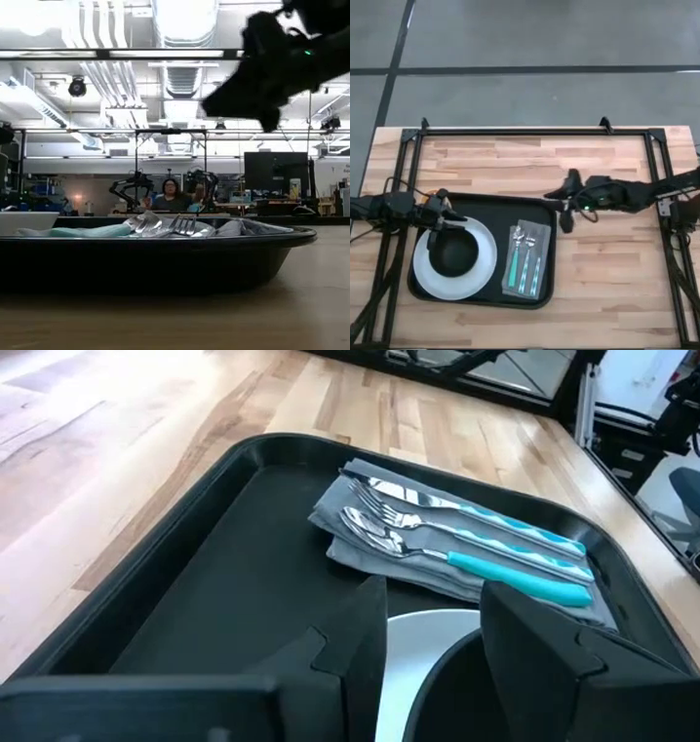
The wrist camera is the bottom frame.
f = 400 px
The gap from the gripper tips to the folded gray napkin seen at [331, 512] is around 20.1 cm.
